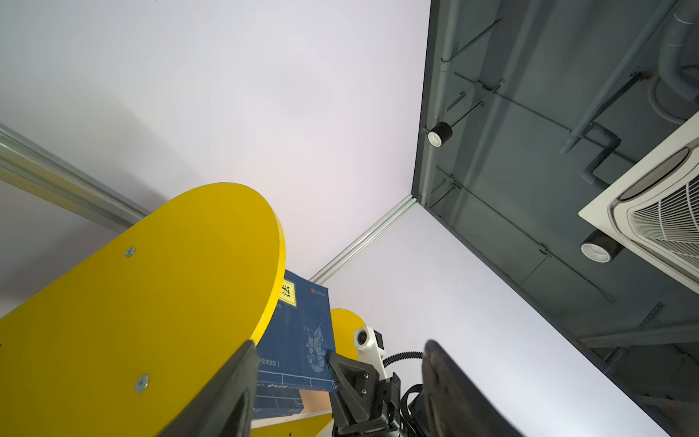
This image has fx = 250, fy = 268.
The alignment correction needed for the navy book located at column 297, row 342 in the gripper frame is 0.053 m to the left and 0.175 m down.
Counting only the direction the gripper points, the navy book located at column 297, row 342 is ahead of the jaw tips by 0.141 m.
